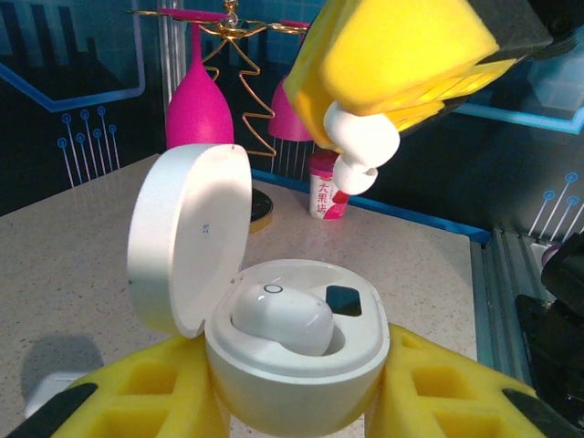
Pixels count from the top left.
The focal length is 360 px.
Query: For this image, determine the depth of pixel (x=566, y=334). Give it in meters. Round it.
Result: approx. 0.38 meters
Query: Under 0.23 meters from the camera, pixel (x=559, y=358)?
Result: no
